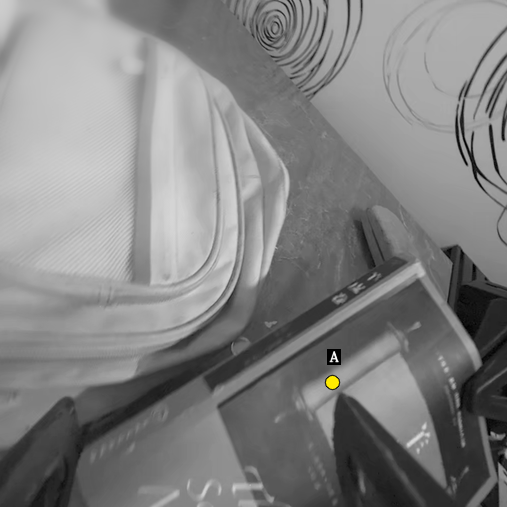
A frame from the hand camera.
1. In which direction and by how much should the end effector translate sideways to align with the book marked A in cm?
Right 5.8 centimetres
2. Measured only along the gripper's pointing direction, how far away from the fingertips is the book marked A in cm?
Roughly 4.6 centimetres
